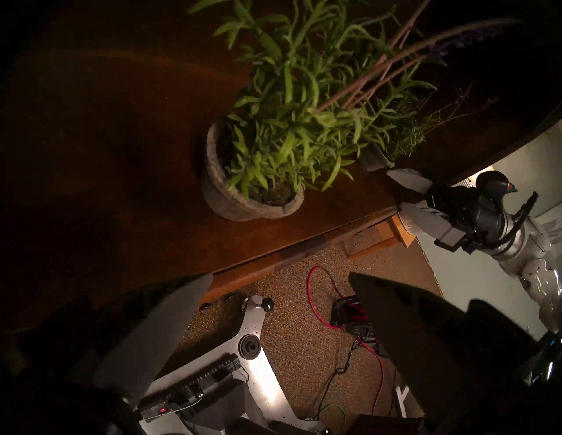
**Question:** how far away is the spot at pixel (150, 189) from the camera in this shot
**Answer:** 17.1 centimeters

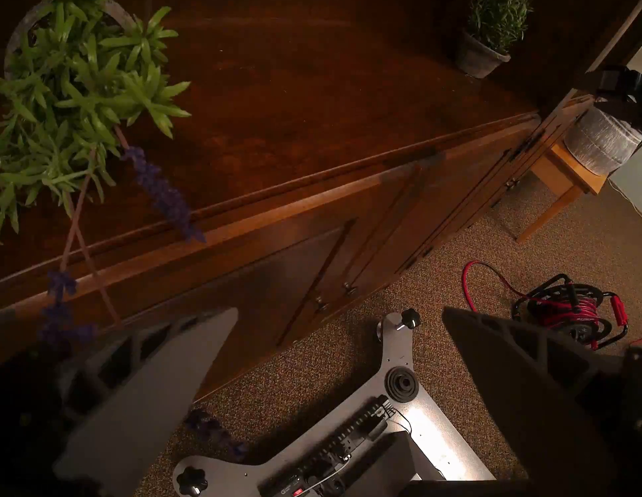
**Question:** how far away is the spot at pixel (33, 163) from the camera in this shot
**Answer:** 14.0 centimeters

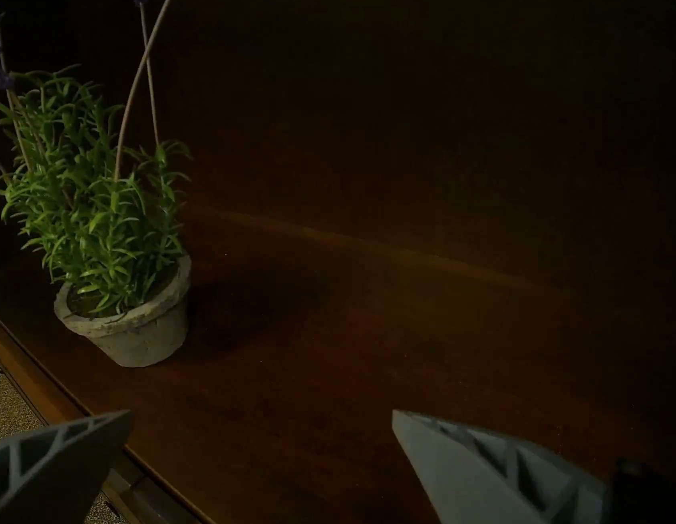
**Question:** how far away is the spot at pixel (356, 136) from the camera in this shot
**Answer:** 35.4 centimeters

